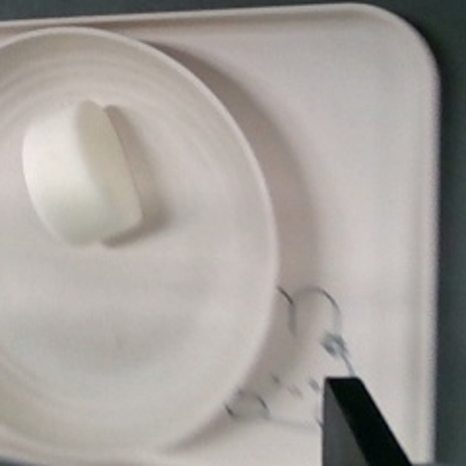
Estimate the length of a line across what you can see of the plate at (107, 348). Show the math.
True size ≈ 20.8 cm
Edge pixels: (33, 31), (141, 450)
Size in the image = √((141 - 33)² + (450 - 31)²) = 433 px
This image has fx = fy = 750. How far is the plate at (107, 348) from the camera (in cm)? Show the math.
Distance from the camera = focal length × true size / size in the image = 750 × 20.8 / 433 = 36.0 cm
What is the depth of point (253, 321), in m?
0.340
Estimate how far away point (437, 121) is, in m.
0.309
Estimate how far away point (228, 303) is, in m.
0.345
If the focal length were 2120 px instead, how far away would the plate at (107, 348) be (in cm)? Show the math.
Distance from the camera = focal length × true size / size in the image = 2120 × 20.8 / 433 = 101.8 cm
